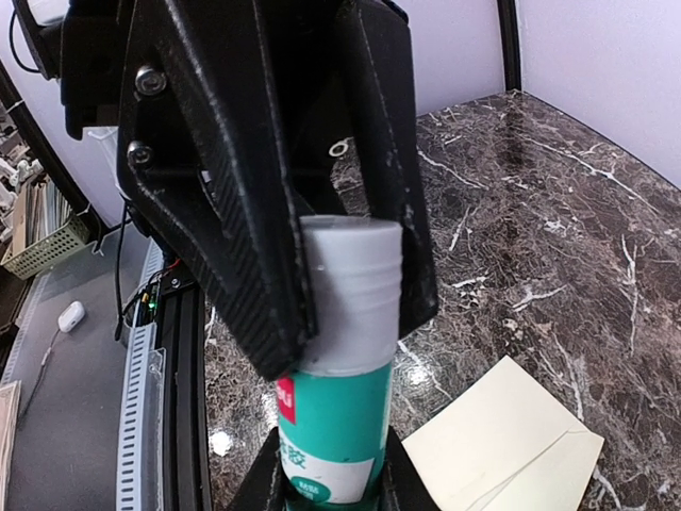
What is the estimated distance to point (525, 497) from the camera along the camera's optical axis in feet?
0.70

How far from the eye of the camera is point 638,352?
0.26 m

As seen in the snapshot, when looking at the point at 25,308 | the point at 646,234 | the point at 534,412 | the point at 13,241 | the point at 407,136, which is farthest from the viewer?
the point at 13,241

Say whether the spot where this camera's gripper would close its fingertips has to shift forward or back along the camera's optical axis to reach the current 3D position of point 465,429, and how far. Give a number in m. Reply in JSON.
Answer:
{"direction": "forward", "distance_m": 0.178}

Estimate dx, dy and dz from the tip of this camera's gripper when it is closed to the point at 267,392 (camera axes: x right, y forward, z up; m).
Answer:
(-0.065, 0.261, -0.088)

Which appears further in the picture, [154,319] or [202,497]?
[154,319]

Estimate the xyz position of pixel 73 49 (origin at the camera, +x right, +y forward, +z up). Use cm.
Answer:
(-6.8, 7.0, 5.5)

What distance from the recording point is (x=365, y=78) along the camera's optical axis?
66 millimetres

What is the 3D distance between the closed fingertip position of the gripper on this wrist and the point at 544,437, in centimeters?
25.1

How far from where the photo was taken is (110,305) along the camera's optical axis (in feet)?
1.76

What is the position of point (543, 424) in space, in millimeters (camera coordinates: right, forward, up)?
(180, 251, -142)

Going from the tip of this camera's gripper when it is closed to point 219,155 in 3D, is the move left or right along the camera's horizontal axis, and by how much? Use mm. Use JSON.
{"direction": "left", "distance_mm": 17}

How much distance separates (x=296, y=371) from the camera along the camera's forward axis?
60 mm

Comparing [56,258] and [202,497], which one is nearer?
[202,497]

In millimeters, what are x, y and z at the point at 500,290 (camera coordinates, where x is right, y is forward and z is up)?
(182, 361, -36)

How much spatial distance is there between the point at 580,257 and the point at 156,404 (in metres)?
0.52

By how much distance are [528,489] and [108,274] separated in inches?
28.05

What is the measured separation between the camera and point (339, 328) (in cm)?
5.6

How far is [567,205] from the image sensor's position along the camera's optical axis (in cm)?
41.3

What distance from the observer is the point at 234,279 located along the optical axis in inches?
2.45

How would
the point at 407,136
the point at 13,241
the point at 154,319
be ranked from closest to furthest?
the point at 407,136
the point at 154,319
the point at 13,241

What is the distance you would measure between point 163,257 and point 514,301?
0.53 meters

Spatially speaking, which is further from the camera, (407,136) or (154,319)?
(154,319)

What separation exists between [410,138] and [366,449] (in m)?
0.06

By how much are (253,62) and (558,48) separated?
758 millimetres

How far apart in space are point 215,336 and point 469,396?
0.30 metres

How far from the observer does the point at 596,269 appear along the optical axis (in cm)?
33.5
